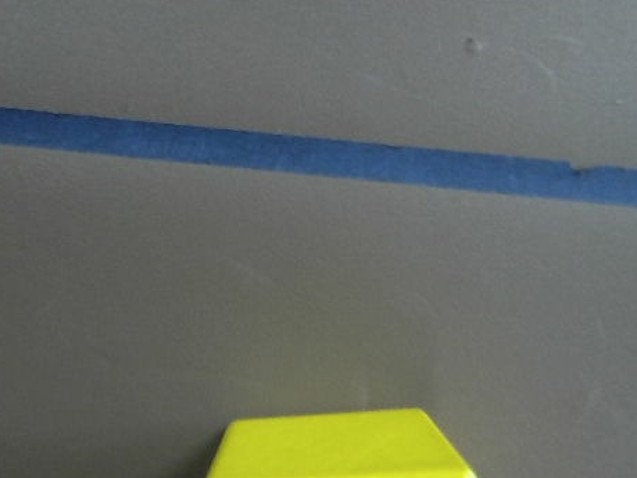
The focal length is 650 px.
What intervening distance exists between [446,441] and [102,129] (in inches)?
4.45

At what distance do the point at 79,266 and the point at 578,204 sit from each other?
0.129 m

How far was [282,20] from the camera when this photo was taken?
0.554 feet

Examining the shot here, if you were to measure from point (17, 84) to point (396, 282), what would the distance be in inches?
4.43

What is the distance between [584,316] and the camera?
0.553 feet

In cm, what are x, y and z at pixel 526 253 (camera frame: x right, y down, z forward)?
(5.3, 0.4, 16.9)

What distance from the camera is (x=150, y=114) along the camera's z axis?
0.167 metres

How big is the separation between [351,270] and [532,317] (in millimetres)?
47

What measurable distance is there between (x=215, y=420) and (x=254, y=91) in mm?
86

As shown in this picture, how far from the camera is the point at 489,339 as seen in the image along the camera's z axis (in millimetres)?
167

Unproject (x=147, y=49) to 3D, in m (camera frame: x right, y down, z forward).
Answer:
(-0.045, -0.050, 0.167)

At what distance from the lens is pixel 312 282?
0.166 meters

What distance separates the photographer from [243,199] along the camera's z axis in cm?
16.7

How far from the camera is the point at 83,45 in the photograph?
0.547 ft

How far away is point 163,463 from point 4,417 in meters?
0.043

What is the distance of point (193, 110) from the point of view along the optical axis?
6.58 inches

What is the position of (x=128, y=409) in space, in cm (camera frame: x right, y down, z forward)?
(-4.9, 4.4, 16.3)

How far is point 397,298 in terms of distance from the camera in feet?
0.548
